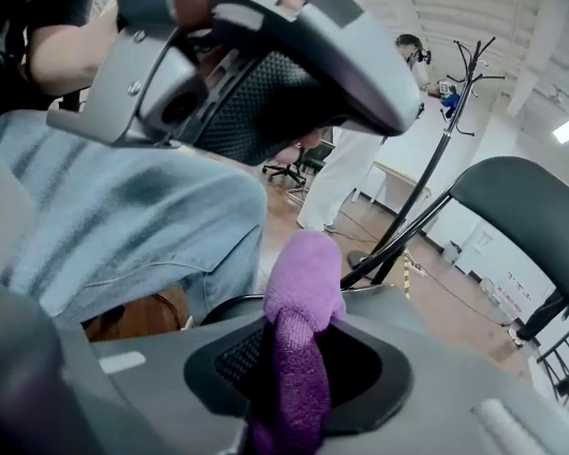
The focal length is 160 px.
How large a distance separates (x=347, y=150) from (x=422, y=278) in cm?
131.3

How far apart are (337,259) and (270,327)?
62 mm

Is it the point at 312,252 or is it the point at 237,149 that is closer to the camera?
the point at 237,149

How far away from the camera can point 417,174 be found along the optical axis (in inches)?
87.98

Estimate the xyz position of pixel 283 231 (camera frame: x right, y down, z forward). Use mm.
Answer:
(-5, 27, 1159)

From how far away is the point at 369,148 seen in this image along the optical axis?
82.8 cm

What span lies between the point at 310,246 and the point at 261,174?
2170mm

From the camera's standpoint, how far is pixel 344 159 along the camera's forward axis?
89.4 centimetres

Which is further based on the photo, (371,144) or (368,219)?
(368,219)

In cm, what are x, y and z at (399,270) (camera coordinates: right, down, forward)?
(96.1, 36.7, 113.2)

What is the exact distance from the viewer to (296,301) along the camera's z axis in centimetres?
8.0

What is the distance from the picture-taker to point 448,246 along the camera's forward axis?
1.80m

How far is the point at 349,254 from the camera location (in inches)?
43.06

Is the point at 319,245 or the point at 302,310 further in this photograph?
the point at 319,245

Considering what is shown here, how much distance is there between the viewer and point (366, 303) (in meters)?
0.23

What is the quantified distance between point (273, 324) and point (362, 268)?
237 millimetres

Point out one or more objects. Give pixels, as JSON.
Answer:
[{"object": "purple cloth", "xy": [296, 379]}]

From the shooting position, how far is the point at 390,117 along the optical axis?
6.1 centimetres
